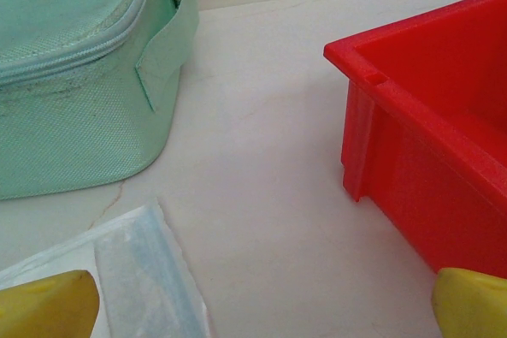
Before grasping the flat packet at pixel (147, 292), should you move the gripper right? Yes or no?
no
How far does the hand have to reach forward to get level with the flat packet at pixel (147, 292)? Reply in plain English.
In the gripper's forward direction, the gap from the tips to the flat packet at pixel (147, 292) measures 2.0 inches.
